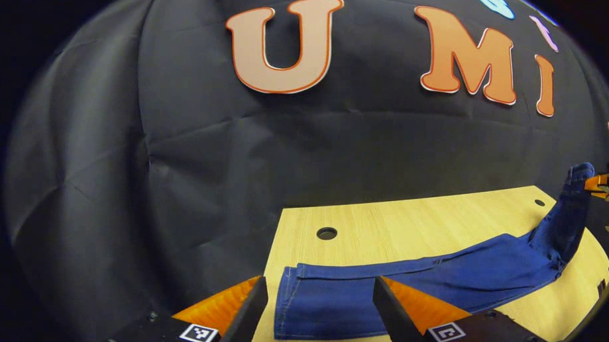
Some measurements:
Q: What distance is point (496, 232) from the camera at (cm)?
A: 40.4 centimeters.
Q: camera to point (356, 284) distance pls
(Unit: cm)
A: 36.2 centimeters.
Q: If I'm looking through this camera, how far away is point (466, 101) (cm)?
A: 44.4 centimeters.
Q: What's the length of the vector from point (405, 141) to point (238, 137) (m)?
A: 0.467 meters.
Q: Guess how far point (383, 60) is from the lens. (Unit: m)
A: 0.429 meters.
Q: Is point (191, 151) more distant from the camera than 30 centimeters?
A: Yes.
